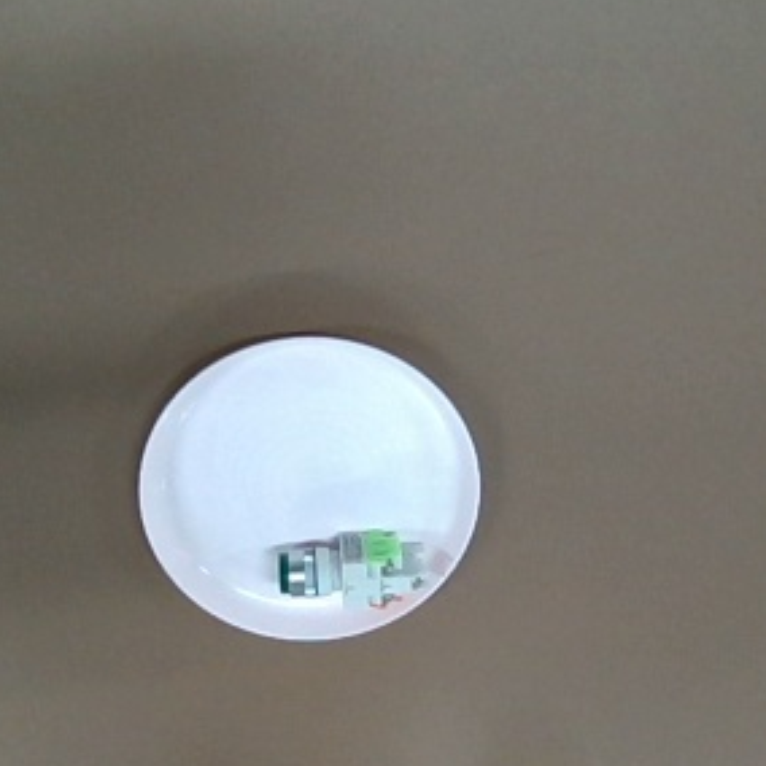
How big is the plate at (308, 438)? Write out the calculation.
True span ≈ 18.3 cm
Edges: (141, 489), (478, 489)
Span in the image = 478 - 141 = 337 px
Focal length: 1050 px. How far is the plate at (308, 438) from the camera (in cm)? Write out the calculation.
Distance from the camera = focal length * true span / span in the image = 1050 * 18.3 / 337 = 57.0 cm
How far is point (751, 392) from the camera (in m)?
0.586
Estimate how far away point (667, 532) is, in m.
0.620
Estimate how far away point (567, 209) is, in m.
0.531
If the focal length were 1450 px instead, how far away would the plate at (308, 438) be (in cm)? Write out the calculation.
Distance from the camera = focal length * true span / span in the image = 1450 * 18.3 / 337 = 78.7 cm
